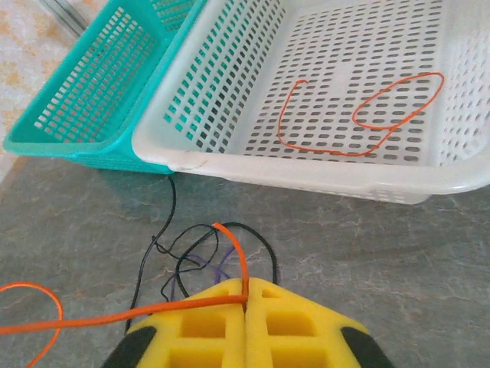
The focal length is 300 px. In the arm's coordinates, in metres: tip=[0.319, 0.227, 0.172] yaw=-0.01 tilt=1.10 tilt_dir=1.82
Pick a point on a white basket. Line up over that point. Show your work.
White basket: pixel (208, 123)
Where the gripper would land: (346, 341)
Offset right in the image: about -0.094 m
Offset up in the image: about 0.200 m
Image right, in the arm's axes = (cos(yaw), sin(yaw)) = (cos(-0.01), sin(-0.01)) = (1.000, -0.010)
Image up, in the arm's axes = (-sin(yaw), cos(yaw)) = (0.010, 1.000)
Move = offset right * image right + offset up * image up = -0.094 * (1.000, -0.010) + 0.200 * (0.010, 1.000) = (-0.092, 0.201) m
Goal = tip + move = (0.319, 0.227) + (-0.092, 0.201) = (0.227, 0.428) m
Distance to move = sqrt((-0.092)^2 + 0.201^2) = 0.221 m
Already lined up (within 0.02 m)? 0.221 >= 0.02, so no
